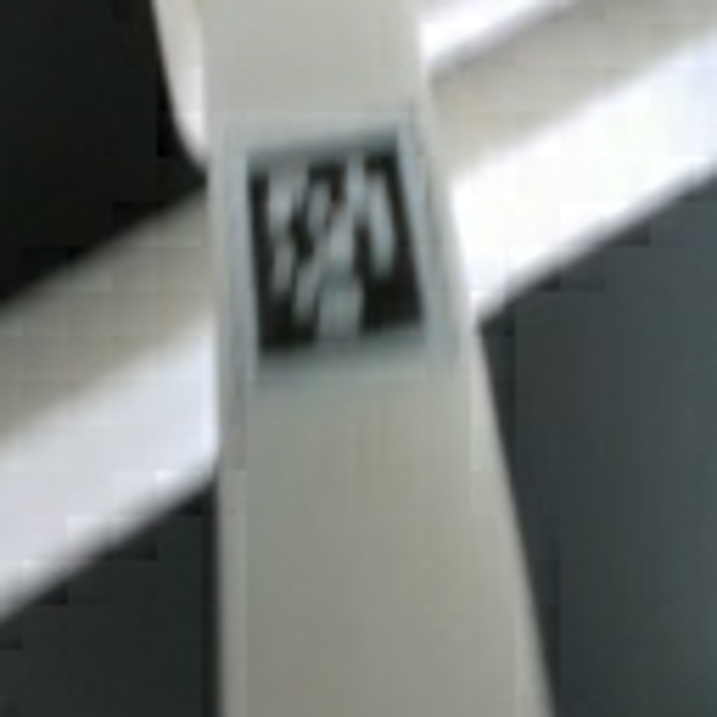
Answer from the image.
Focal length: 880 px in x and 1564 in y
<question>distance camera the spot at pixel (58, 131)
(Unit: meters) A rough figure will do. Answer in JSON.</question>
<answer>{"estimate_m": 0.20}</answer>
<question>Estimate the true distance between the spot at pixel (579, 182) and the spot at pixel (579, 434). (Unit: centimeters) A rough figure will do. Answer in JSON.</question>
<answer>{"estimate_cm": 8}</answer>
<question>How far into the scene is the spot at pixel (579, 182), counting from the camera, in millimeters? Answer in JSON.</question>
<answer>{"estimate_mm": 202}</answer>
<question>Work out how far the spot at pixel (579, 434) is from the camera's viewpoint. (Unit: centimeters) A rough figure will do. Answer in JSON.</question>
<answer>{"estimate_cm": 27}</answer>
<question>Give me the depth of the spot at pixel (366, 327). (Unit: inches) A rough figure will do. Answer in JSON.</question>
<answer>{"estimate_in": 4}</answer>
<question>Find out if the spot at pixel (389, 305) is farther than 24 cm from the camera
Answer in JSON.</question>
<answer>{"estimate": false}</answer>
